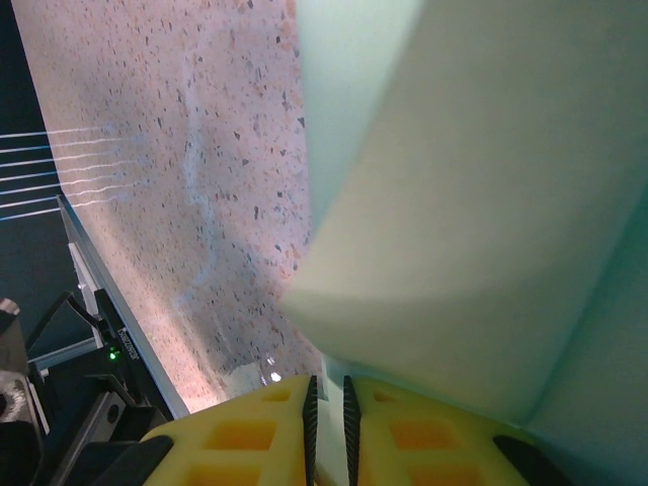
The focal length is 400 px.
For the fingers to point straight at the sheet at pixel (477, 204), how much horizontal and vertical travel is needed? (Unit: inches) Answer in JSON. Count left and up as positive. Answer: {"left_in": -0.9, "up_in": 2.0}
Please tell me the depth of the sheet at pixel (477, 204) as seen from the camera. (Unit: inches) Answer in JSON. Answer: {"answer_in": 2.6}
